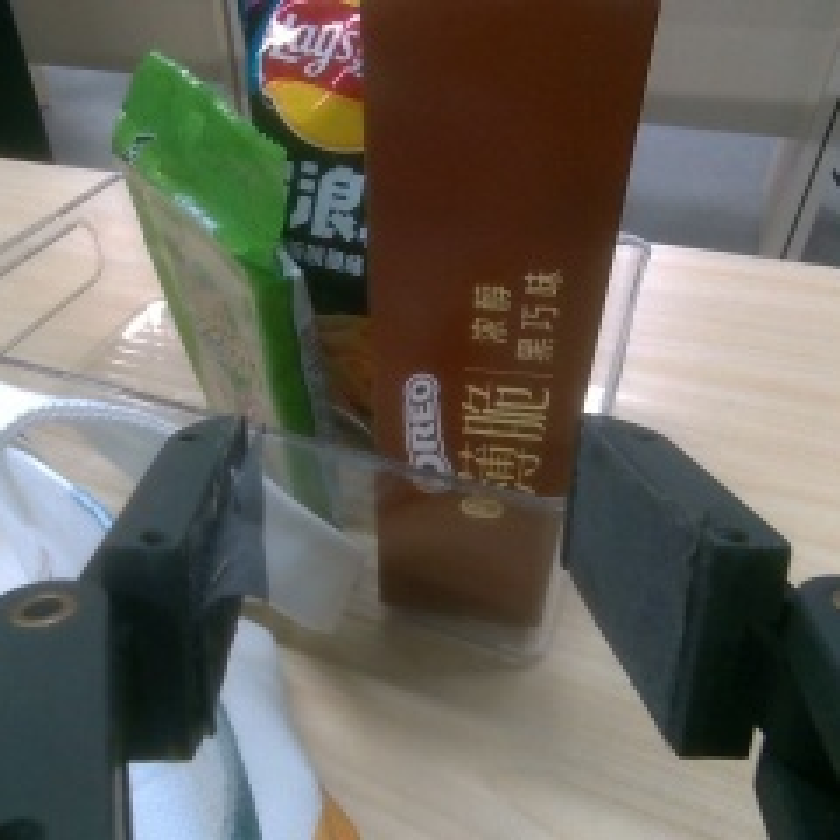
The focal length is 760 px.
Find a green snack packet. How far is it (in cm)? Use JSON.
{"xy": [204, 166], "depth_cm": 20.6}
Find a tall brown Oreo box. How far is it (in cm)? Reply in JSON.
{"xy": [505, 85], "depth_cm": 14.2}
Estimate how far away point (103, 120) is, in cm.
249.3
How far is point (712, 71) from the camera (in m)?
1.341
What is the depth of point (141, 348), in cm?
40.0
